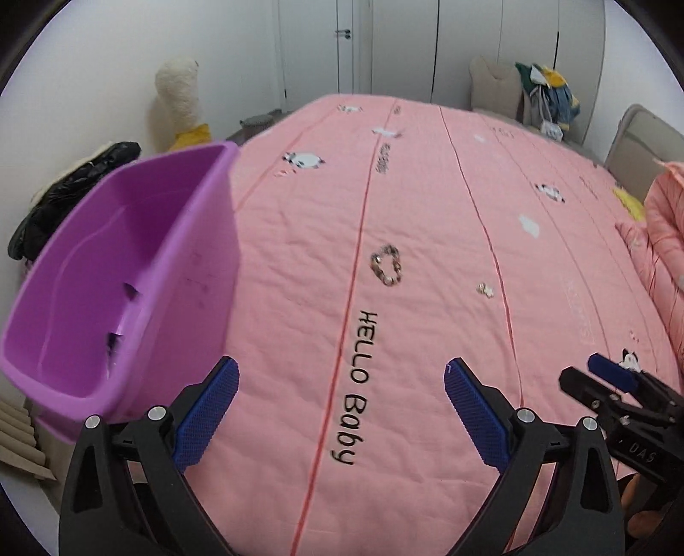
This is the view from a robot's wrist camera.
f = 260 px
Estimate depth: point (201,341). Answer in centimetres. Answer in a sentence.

Point (201,341) has a depth from the camera of 23.3 cm.

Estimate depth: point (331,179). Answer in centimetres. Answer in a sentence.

Point (331,179) has a depth from the camera of 55.4 cm.

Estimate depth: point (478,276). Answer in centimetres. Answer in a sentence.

Point (478,276) has a depth from the camera of 38.9 cm.

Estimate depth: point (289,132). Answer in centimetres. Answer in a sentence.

Point (289,132) has a depth from the camera of 75.7 cm.

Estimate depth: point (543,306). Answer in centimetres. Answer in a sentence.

Point (543,306) has a depth from the camera of 34.8 cm.

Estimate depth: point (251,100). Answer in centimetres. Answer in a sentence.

Point (251,100) has a depth from the camera of 208.0 cm.

